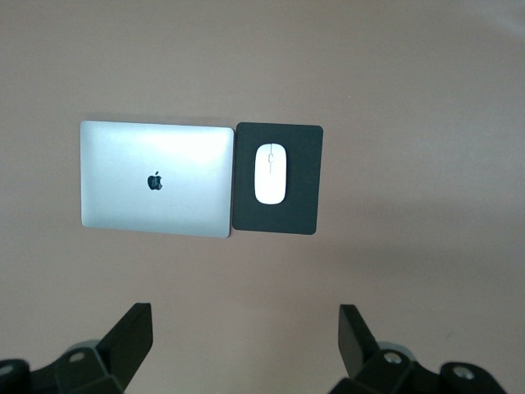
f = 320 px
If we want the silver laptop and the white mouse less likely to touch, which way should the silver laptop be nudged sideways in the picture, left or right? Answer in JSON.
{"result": "left"}
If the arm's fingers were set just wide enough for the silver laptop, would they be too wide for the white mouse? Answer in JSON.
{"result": "yes"}
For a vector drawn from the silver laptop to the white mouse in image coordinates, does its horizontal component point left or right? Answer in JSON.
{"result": "right"}
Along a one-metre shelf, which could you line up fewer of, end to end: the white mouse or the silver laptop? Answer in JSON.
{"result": "the silver laptop"}
